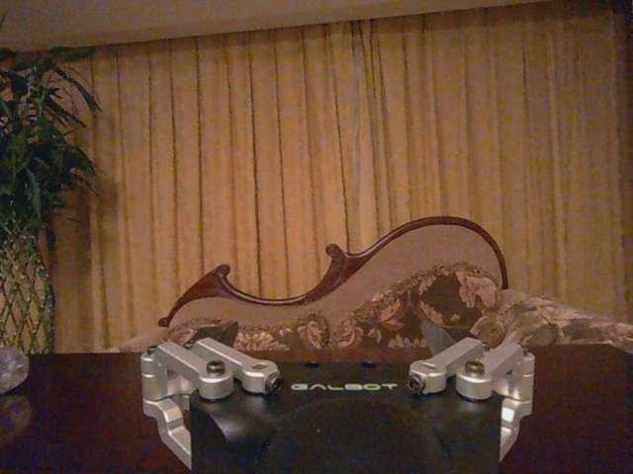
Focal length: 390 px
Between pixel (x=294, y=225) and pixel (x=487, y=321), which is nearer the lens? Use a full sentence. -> Of pixel (x=487, y=321) and pixel (x=294, y=225), the lower depth value goes to pixel (x=487, y=321).
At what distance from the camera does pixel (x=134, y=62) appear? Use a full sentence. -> Pixel (x=134, y=62) lies at roughly 2.48 metres from the camera.
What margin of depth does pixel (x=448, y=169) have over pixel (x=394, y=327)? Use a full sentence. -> Measured from the camera, pixel (x=448, y=169) sits behind pixel (x=394, y=327) by 0.78 metres.
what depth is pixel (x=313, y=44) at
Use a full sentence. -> Pixel (x=313, y=44) appears at a camera distance of 2.39 metres.
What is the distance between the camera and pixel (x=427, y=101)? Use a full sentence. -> The camera is separated from pixel (x=427, y=101) by 2.34 metres.
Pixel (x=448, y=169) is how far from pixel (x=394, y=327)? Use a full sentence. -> The straight-line distance between pixel (x=394, y=327) and pixel (x=448, y=169) is 1.21 metres.
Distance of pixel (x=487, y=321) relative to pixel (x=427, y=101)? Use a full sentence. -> The actual distance between pixel (x=427, y=101) and pixel (x=487, y=321) is close to 1.53 metres.
